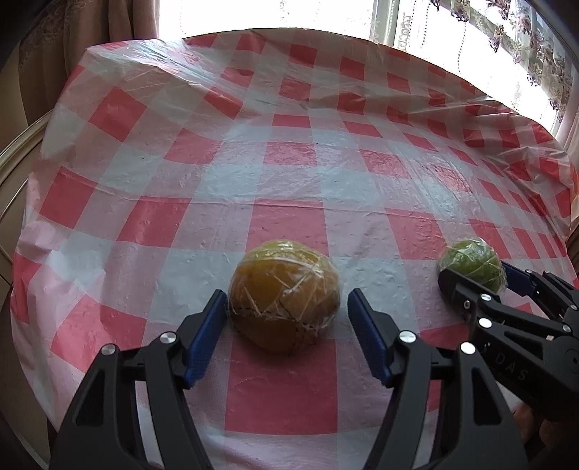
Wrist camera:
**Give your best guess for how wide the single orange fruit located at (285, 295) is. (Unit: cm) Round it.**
6 centimetres.

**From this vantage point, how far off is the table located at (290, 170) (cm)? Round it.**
21 centimetres.

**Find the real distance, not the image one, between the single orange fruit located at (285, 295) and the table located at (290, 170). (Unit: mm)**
149 millimetres.

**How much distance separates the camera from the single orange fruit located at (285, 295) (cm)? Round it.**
10 centimetres.

